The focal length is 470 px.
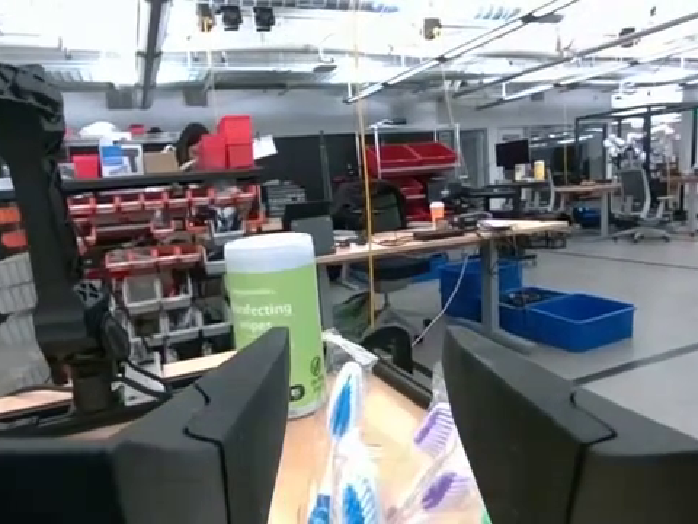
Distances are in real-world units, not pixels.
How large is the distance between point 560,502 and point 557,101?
6348 millimetres

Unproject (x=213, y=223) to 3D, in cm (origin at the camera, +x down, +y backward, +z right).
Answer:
(-17.5, -209.6, -61.9)

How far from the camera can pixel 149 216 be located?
2034mm

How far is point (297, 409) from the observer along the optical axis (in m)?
0.548

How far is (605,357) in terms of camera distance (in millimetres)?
2722

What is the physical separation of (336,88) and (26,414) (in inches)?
201.08

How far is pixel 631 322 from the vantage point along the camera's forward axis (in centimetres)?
299.7

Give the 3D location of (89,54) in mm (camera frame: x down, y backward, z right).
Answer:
(-1941, -4223, -2431)

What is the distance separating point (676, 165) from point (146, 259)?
227.95 inches

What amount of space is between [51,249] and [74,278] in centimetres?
4.4

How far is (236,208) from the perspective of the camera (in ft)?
7.030

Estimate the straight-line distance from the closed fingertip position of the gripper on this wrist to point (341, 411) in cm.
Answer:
8.8

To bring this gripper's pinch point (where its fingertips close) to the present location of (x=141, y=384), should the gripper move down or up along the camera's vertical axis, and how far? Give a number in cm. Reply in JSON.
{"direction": "down", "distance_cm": 14.2}

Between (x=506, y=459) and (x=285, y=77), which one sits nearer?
(x=506, y=459)

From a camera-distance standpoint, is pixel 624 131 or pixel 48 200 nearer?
pixel 48 200

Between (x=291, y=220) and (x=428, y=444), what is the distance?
2070 mm

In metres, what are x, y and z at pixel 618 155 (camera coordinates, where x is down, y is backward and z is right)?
(-1.229, -5.561, 3.089)

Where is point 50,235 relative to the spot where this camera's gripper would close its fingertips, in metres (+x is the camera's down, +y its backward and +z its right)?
(-0.049, -0.392, -0.337)

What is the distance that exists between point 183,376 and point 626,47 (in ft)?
20.750

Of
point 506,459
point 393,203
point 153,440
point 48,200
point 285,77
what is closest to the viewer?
point 153,440

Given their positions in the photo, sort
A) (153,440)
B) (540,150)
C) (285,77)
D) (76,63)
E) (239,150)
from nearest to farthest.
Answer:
(153,440), (239,150), (76,63), (285,77), (540,150)

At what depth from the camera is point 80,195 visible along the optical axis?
6.349 feet

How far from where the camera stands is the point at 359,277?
3181 millimetres

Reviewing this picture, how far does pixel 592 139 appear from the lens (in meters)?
5.609

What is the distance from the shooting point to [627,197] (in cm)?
556.9

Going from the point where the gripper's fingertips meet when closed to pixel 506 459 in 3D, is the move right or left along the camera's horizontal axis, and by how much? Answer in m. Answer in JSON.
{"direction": "right", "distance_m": 0.022}
